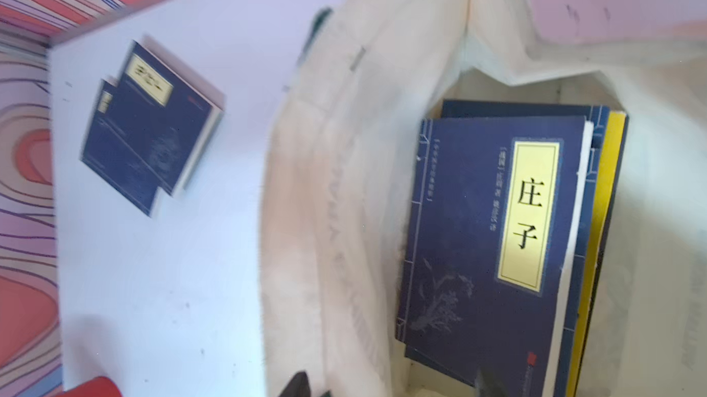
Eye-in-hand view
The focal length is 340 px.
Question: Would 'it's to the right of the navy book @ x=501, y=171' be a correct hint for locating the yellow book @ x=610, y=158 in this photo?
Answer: Yes.

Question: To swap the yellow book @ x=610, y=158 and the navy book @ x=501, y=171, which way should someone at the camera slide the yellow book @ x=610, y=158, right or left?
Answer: Left.

